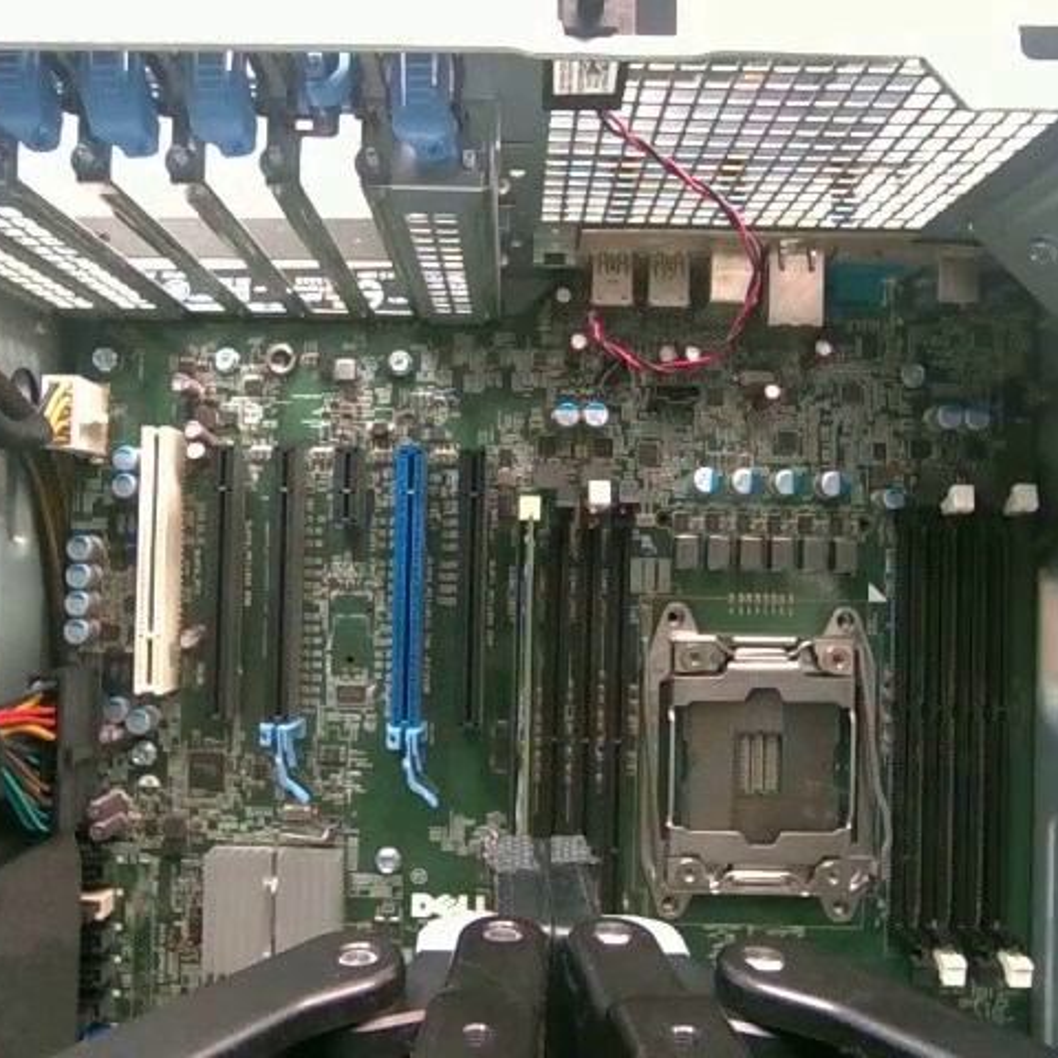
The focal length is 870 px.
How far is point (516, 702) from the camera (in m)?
0.289
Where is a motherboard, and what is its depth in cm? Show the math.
Position in the image: (446, 607)
Edge pixels: (73, 645), (1030, 650)
Size in the image = √((1030 - 73)² + (650 - 645)²) = 957 px
Actual size ≈ 31.9 cm
Depth = focal length · actual size / size in the image = 870 · 31.9 / 957 = 29.0 cm
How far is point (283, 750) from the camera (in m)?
0.277
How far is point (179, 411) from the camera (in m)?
0.293
